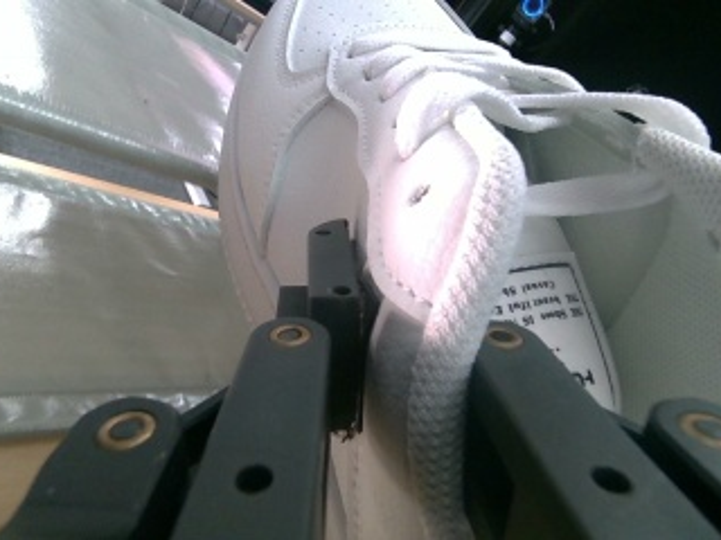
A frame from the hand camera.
the spot at pixel [708, 73] observed depth (centimeters):
123.7
Euclidean distance the spot at pixel [566, 489] to the spot at pixel [149, 408] (centimeters):
5.0
the spot at pixel [566, 489] z distance from camera (centimeters):
5.1
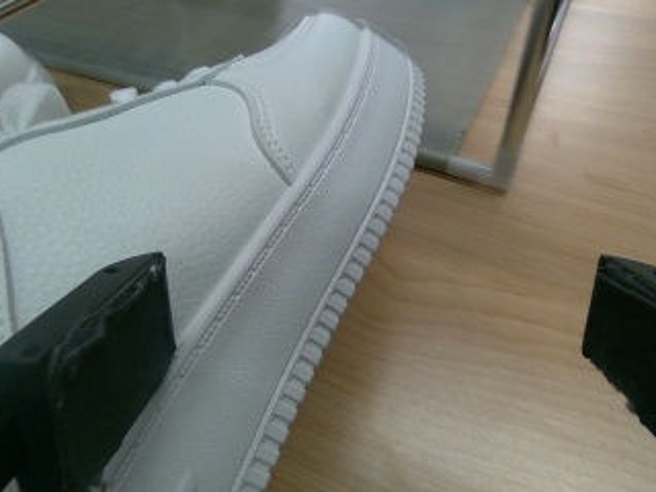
the spot at pixel [609, 253] observed depth (centimeters):
21.1
Euclidean distance the spot at pixel [527, 58] to the spot at pixel [349, 388] (centimeters):
16.1
the spot at pixel [439, 46] z distance from camera (centimeters):
33.5
